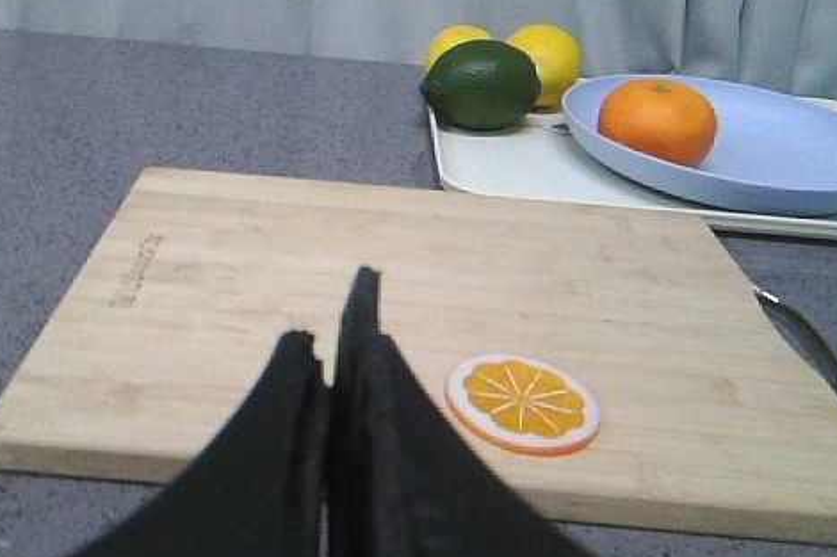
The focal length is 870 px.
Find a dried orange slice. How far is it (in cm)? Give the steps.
Pixel: (522, 403)
Endpoints: (446, 384), (599, 426)
Apparent size = sqrt((599 - 446)**2 + (426 - 384)**2) = 159 px
Real size ~ 5.8 cm
Distance from the camera = focal length * real size / apparent size = 870 * 5.8 / 159 = 31.7 cm
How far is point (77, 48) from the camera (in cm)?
78.1
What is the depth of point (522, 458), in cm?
31.2
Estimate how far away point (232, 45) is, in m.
0.816
